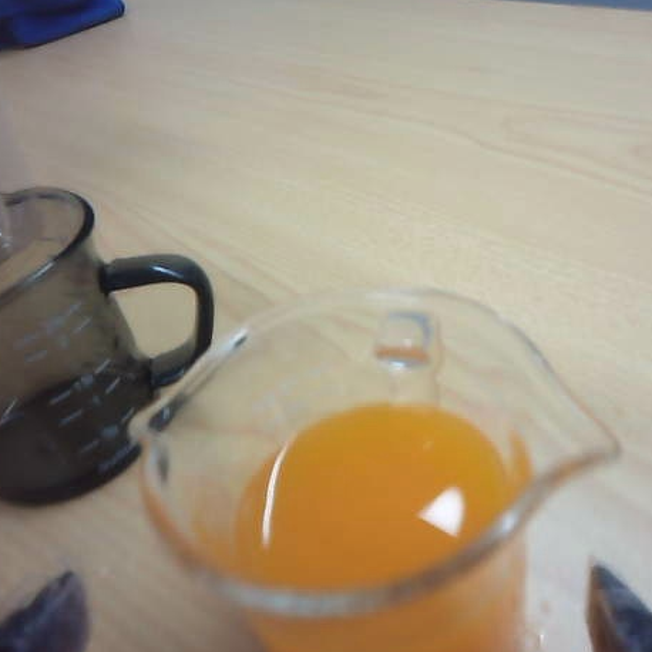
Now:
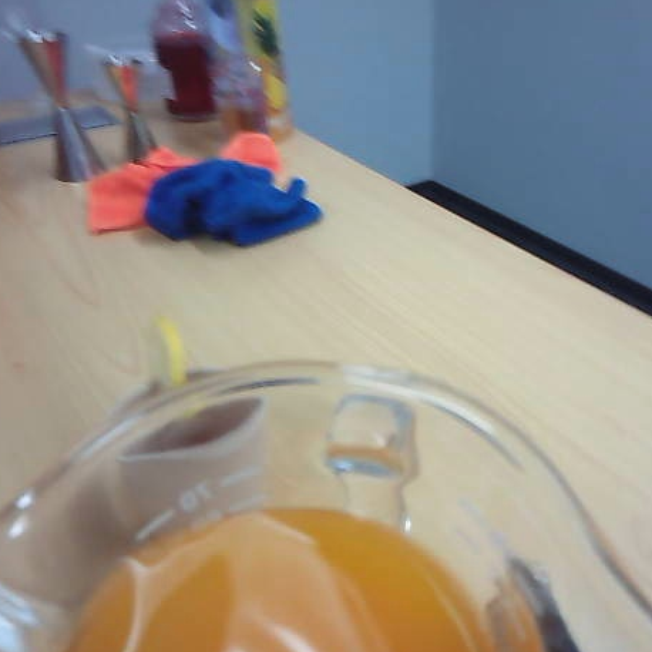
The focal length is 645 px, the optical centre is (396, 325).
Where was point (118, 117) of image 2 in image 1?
out of view
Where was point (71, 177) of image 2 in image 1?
out of view
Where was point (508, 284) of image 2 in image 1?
[345, 11]
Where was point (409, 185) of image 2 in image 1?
hidden
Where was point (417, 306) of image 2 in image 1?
[241, 44]
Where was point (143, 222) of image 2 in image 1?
out of view
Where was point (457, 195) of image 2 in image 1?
hidden
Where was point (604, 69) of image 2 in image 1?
out of view
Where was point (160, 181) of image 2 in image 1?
out of view
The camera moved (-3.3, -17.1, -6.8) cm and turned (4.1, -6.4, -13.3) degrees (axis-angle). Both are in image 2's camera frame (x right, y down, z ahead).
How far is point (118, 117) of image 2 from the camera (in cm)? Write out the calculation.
Match in image 1: out of view, so can't triangulate
Depth ≈ 100.4 cm
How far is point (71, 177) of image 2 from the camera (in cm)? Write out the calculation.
Match in image 1: out of view, so can't triangulate
Depth ≈ 79.7 cm
